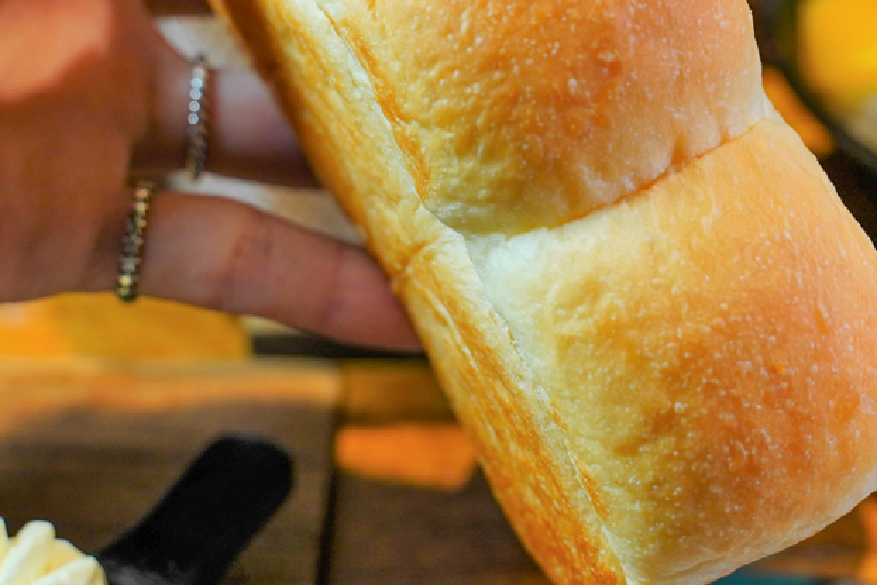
Input: The silver ring at 198,119, length end to end, in cm?
Output: 1.9
